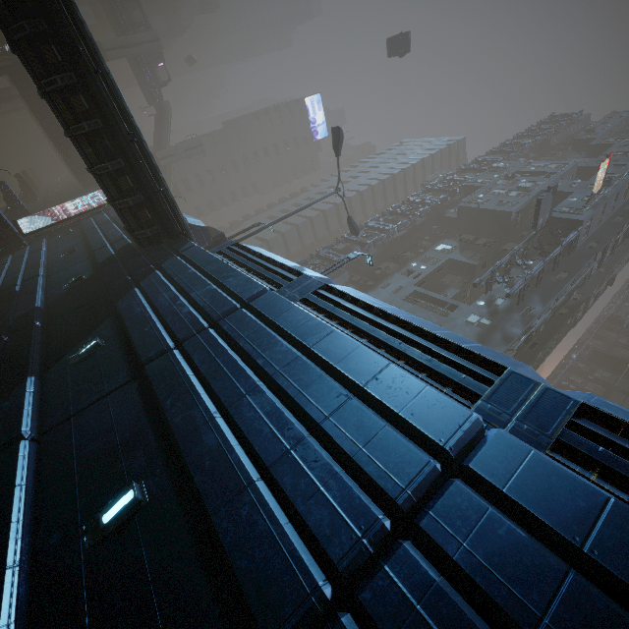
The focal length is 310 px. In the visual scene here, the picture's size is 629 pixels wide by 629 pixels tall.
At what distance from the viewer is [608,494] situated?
11.0 feet

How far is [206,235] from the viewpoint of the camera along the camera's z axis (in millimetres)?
19094

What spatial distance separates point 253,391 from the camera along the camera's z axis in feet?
18.7

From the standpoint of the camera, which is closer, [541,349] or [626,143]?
[541,349]

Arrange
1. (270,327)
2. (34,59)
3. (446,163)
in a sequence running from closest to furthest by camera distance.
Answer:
(270,327) < (34,59) < (446,163)

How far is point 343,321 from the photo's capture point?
7527mm

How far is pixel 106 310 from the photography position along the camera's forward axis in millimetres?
10477

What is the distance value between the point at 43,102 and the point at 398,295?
141 ft

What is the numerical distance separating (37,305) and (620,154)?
193ft

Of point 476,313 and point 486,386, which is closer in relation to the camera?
point 486,386

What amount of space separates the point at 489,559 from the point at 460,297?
31.8 m

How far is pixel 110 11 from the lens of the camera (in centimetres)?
4422

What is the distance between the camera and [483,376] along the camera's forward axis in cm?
537

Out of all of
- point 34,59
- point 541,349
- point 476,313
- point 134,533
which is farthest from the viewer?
point 541,349

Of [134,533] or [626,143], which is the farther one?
[626,143]

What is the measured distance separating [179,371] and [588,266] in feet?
118

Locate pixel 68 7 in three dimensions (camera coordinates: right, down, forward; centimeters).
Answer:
(-786, -980, 1004)

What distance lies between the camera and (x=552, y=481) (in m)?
3.54

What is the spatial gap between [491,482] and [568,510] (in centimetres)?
71

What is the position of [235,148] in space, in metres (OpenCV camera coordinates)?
(-17.96, -37.58, 71.38)

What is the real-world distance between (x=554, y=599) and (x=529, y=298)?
2817 cm

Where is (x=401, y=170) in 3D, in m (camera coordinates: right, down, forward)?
(17.13, -28.36, 61.94)

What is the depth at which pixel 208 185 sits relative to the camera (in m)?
70.8
